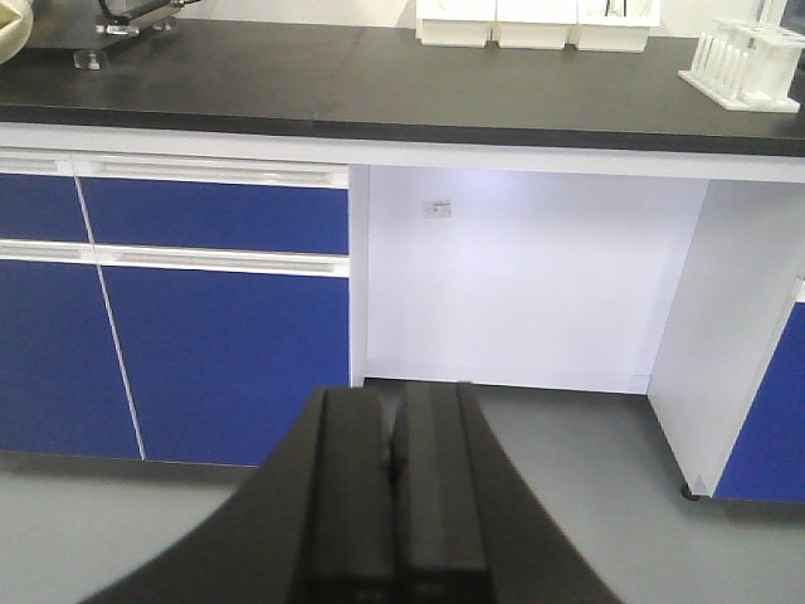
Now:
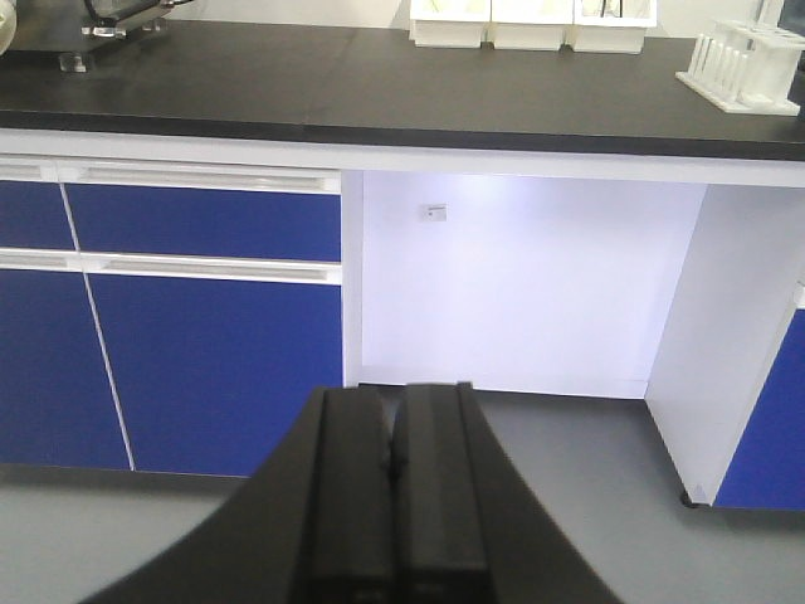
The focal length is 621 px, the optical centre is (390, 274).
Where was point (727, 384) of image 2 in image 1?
[727, 378]
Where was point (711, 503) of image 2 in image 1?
[711, 495]
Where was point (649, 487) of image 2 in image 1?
[650, 480]
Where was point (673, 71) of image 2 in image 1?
[676, 69]
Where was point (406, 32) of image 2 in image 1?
[413, 31]
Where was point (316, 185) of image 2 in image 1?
[324, 179]
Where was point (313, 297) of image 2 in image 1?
[321, 289]
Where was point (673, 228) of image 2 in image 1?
[675, 224]
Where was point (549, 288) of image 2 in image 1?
[552, 284]
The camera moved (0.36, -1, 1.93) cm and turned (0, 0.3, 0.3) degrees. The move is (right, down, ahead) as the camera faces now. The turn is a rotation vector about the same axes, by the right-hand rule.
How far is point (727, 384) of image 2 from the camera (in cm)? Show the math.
Same point in image 1: (727, 378)
Lens distortion: small
Corrected for the turn = (727, 378) rotated by (0, -0.3, -0.3) degrees = (723, 376)
Parallax in y = 376 − 384 = -8 px, too small to triangulate
Depth ≈ 104.1 cm
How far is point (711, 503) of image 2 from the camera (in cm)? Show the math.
Same point in image 1: (711, 495)
Lens distortion: small
Corrected for the turn = (711, 495) rotated by (0, -0.3, -0.3) degrees = (708, 493)
Parallax in y = 493 − 503 = -10 px
Pixels from centre = 493 − 274 = 219 px
Depth = (focal length × move down − pixels from centre × move ahead) ÷ parallax = (621 × (-1) − 219 × 1.93) ÷ (-10) = (-621 − 422.67) ÷ (-10) = -1043.67 ÷ (-10) = 104.4 cm
